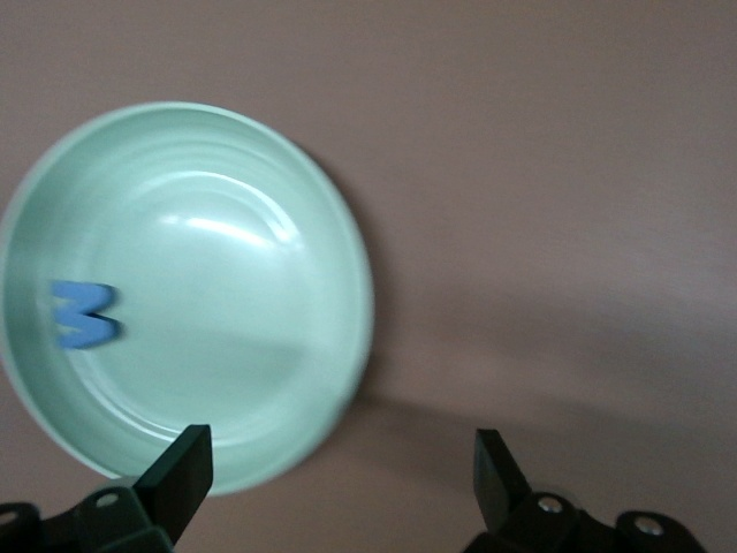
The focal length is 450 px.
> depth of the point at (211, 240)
0.243 metres
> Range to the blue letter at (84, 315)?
0.245 metres
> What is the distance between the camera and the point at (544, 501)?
0.105 metres
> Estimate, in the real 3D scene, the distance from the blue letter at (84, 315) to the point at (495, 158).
0.238 metres
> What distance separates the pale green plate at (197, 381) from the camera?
0.246 metres
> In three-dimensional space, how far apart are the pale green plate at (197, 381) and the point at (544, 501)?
0.197 metres
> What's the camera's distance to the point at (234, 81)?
0.242 metres
